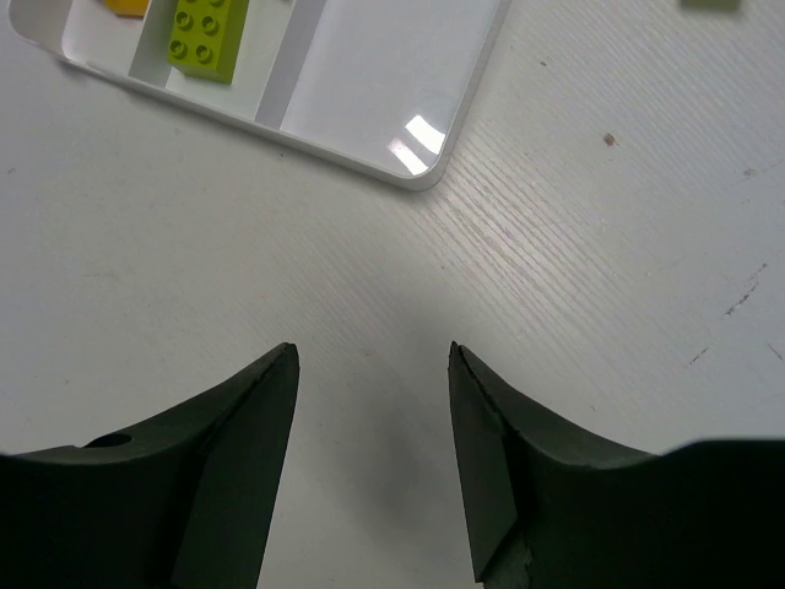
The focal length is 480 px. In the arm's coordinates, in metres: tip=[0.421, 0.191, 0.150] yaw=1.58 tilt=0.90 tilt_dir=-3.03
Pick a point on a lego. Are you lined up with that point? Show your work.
Lego: at (209, 25)
Going straight down, the gripper lands at: (412, 331)
Gap right in the image ≈ -0.114 m
Gap up in the image ≈ 0.173 m
Image right, in the arm's axes = (cos(yaw), sin(yaw)) = (cos(1.58), sin(1.58)) = (-0.009, 1.000)
Image up, in the arm's axes = (-sin(yaw), cos(yaw)) = (-1.000, -0.009)
Move = gap right × image right + gap up × image up = -0.114 × (-0.009, 1.000) + 0.173 × (-1.000, -0.009) = (-0.172, -0.116) m
New position = tip + move = (0.421, 0.191) + (-0.172, -0.116) = (0.249, 0.075) m
Distance to move = √((-0.172)² + (-0.116)²) = 0.207 m
Lined up (within 0.02 m)? 0.207 ≥ 0.02, so no
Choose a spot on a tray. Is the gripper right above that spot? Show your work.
Tray: at (363, 85)
Going straight down, the gripper lands at: (412, 331)
Gap right in the image ≈ -0.029 m
Gap up in the image ≈ 0.142 m
Image right, in the arm's axes = (cos(yaw), sin(yaw)) = (cos(1.58), sin(1.58)) = (-0.009, 1.000)
Image up, in the arm's axes = (-sin(yaw), cos(yaw)) = (-1.000, -0.009)
Move = gap right × image right + gap up × image up = -0.029 × (-0.009, 1.000) + 0.142 × (-1.000, -0.009) = (-0.142, -0.030) m
New position = tip + move = (0.421, 0.191) + (-0.142, -0.030) = (0.279, 0.161) m
Distance to move = √((-0.142)² + (-0.030)²) = 0.145 m
Lined up (within 0.02 m)? 0.145 ≥ 0.02, so no
